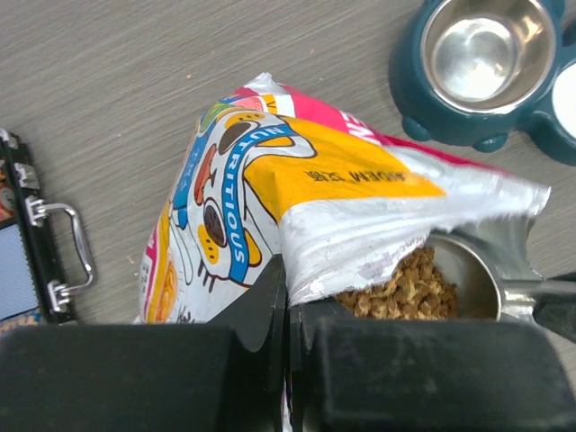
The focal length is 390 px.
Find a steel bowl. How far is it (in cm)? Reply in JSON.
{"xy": [489, 38], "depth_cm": 38.3}
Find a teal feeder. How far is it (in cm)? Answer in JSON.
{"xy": [494, 76], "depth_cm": 38.6}
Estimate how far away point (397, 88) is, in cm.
41.0
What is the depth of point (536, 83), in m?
0.35
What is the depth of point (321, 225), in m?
0.12
